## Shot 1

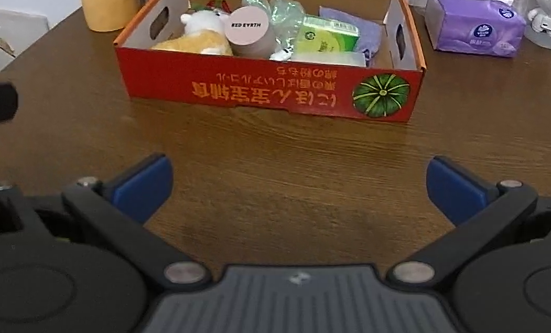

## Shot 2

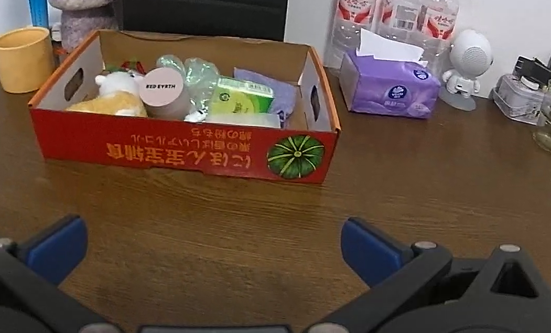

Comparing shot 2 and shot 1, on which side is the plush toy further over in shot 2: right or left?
left

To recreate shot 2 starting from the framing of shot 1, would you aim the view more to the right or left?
right

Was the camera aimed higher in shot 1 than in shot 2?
no

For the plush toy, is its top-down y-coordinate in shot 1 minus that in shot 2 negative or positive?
negative

